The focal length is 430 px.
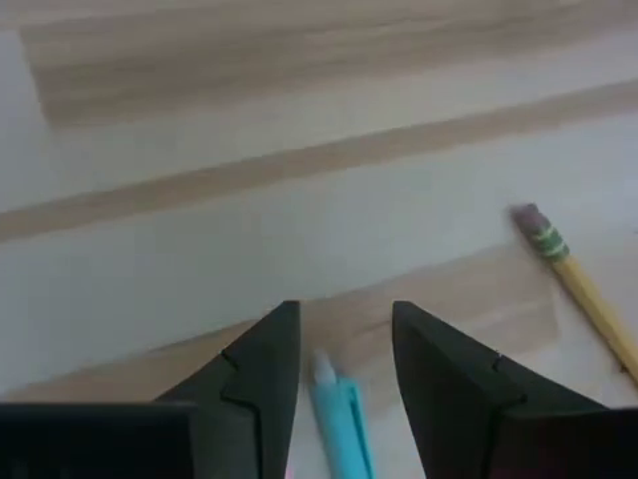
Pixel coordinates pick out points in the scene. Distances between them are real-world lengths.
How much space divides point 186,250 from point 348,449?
2.85 inches

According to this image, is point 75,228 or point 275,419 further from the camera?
point 75,228

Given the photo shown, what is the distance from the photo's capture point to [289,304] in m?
0.103

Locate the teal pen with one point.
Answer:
(336, 413)

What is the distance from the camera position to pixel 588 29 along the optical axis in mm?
153

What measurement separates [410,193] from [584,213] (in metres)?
0.068

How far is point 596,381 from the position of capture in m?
0.155

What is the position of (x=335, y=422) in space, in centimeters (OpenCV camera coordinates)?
(0.5, 5.2, 12.2)

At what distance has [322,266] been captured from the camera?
0.127 metres

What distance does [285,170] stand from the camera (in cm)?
12.3

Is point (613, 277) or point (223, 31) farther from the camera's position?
point (613, 277)

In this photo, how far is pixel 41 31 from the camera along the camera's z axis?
0.106 metres

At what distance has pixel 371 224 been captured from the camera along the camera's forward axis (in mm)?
131

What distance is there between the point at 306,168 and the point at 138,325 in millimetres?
63

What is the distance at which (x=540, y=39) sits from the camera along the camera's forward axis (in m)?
0.148

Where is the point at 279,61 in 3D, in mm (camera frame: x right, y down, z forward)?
(-11, -50, 123)

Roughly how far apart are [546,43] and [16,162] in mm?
166

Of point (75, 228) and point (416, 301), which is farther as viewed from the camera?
point (416, 301)
